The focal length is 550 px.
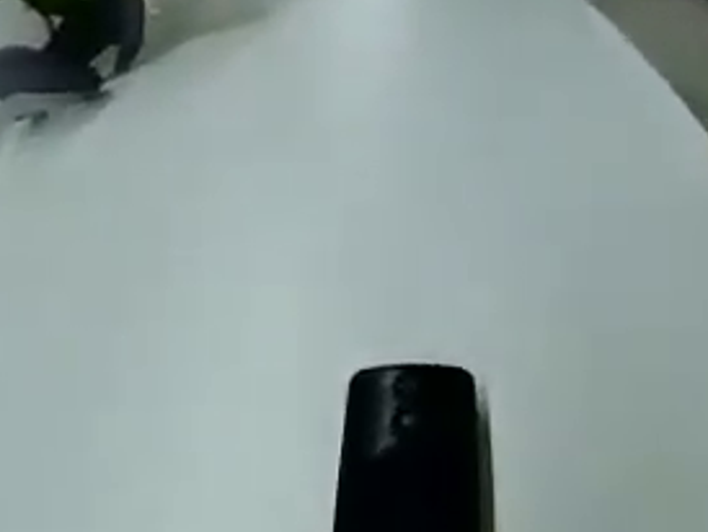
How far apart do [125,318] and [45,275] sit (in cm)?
7.4

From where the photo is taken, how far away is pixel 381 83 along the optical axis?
0.35 meters

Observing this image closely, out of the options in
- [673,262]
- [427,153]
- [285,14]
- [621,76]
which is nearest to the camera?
[673,262]

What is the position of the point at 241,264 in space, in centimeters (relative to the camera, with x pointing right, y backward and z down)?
(-4.6, -22.5, -0.2)

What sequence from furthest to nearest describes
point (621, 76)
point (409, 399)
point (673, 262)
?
point (621, 76) → point (673, 262) → point (409, 399)

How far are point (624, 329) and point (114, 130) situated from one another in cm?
34.8

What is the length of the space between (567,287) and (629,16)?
12.638ft

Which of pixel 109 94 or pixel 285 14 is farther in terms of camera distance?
pixel 285 14

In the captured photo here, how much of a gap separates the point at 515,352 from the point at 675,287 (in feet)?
0.25

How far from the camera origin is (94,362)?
19.7cm

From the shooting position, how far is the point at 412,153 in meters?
0.28

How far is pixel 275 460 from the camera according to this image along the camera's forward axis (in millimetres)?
155

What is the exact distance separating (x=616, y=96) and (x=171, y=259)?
0.28 m

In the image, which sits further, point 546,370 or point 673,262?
point 673,262

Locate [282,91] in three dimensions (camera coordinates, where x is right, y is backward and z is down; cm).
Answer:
(-4.9, -35.6, -12.0)

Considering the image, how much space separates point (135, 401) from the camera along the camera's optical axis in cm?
18.0

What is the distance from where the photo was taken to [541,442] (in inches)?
5.84

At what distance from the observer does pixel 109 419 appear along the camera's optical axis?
6.91 inches

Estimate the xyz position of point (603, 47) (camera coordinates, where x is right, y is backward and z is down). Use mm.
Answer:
(192, -393, -192)

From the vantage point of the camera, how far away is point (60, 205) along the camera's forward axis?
297 mm

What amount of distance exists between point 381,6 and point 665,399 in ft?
1.52

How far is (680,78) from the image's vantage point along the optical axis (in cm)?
239.4

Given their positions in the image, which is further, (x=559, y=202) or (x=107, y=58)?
(x=107, y=58)
